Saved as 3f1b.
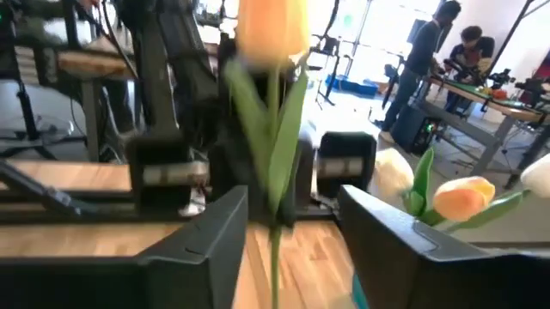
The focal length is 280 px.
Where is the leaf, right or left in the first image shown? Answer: right
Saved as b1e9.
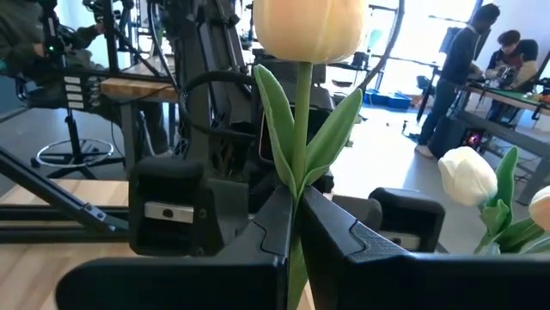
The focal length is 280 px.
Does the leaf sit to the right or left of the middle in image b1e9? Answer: right
